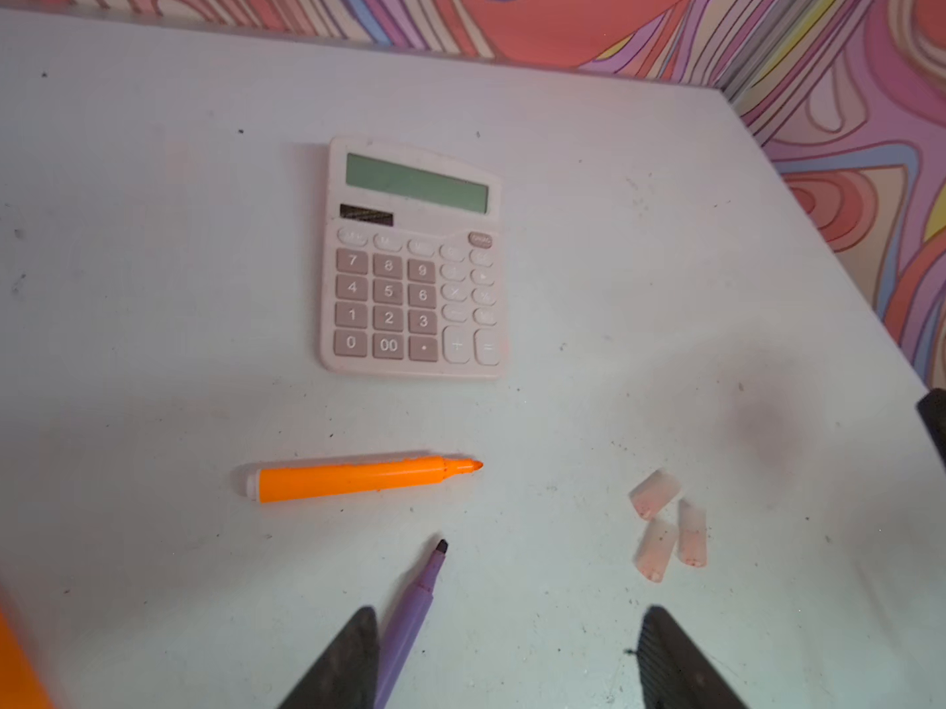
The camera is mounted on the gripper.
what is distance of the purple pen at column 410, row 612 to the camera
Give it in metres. Approximately 0.222 metres.
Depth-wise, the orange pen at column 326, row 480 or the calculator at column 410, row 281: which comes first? It looks like the orange pen is nearer.
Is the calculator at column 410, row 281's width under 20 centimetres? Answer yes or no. yes
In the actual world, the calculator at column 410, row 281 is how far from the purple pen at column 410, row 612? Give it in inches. Looks like 7.2 inches.
